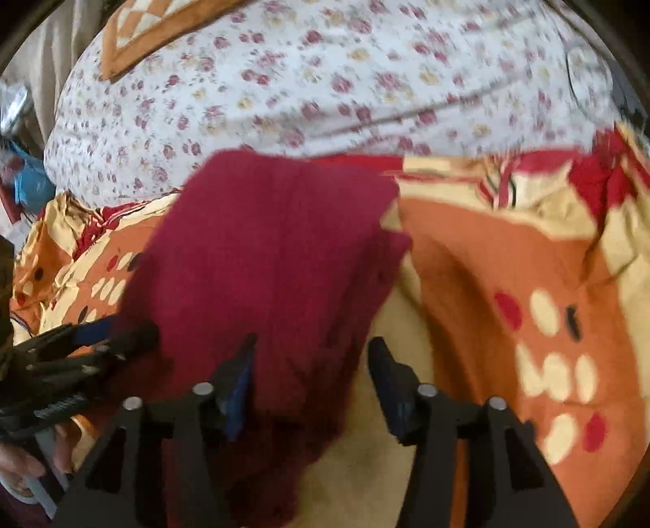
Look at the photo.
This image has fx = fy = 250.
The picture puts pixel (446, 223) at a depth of 20.2 cm.
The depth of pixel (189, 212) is 18.4 cm.
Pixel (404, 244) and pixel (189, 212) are 17.2 cm apart.
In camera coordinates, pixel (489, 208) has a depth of 20.9 cm.
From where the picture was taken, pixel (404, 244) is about 17.0 cm away.
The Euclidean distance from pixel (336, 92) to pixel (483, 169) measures 21.3 cm.
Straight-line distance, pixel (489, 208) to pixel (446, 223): 6.9 cm.
